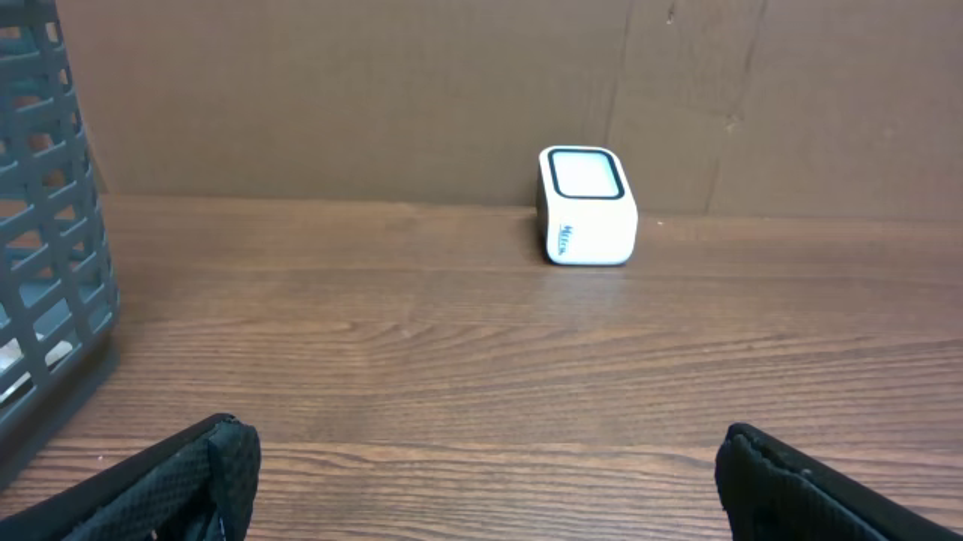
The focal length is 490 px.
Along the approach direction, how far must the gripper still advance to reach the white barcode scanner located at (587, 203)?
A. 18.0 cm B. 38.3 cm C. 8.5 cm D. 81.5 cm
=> B.
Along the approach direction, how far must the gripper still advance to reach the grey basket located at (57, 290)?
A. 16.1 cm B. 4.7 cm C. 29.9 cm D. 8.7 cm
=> A.
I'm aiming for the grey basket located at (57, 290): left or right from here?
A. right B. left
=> B.
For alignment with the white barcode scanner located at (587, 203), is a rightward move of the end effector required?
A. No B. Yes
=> B.
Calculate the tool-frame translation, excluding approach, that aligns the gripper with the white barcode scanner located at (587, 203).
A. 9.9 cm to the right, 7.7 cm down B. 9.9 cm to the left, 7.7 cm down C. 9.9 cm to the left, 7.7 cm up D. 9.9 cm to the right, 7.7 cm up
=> A.
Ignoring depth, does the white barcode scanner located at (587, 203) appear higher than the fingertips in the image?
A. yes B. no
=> A.
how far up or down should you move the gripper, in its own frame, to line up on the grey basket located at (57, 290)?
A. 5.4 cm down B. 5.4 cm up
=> A.
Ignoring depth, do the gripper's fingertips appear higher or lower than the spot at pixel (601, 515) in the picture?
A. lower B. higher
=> B.
